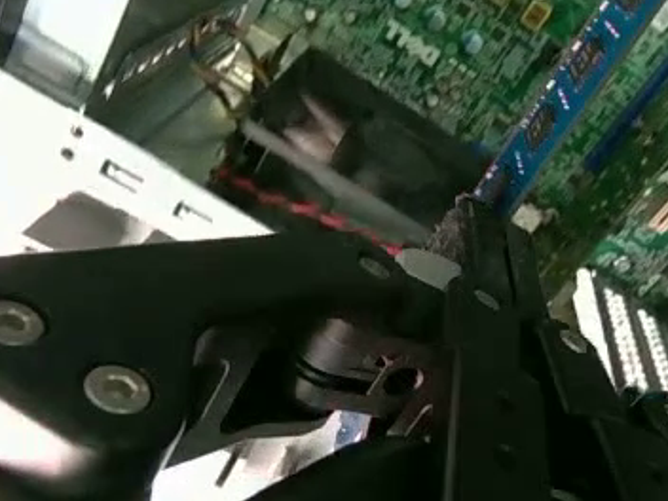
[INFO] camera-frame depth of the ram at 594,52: 15.9 centimetres
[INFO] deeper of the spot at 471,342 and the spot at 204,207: the spot at 204,207
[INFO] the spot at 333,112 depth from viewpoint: 28.1 centimetres
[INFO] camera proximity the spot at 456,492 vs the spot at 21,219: the spot at 456,492
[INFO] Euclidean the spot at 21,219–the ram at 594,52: 35.8 centimetres
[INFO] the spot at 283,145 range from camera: 21.5 centimetres
